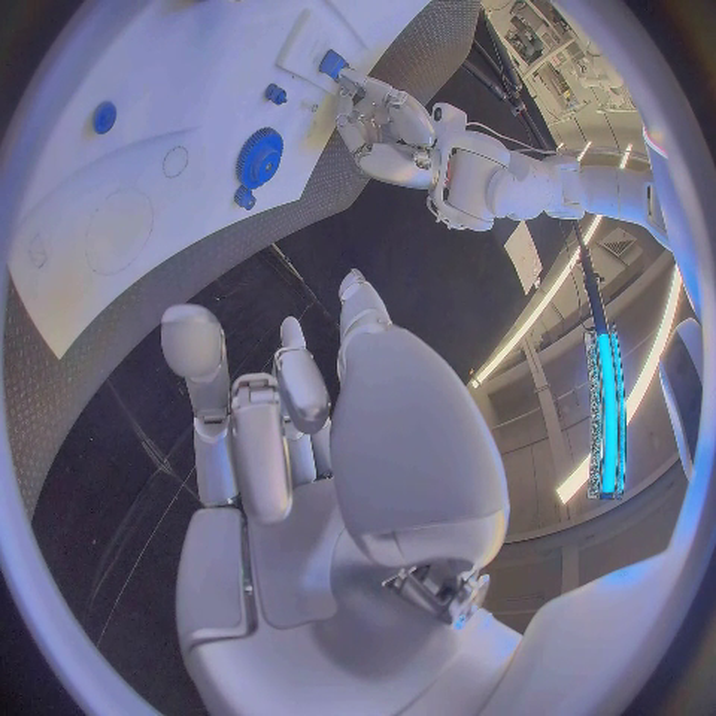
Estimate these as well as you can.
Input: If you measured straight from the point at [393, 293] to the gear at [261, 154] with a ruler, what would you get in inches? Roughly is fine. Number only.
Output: 36
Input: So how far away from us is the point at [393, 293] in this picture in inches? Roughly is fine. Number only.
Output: 40
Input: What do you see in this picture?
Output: A pale robotic hand is in the foreground, while another robotic hand reaches toward parts on a white surface in a room with bright strip lights.
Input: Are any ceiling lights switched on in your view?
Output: Yes, several strip lights are lit.
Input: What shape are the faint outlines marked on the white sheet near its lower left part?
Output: Circles
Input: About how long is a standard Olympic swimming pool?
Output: About 50 metres
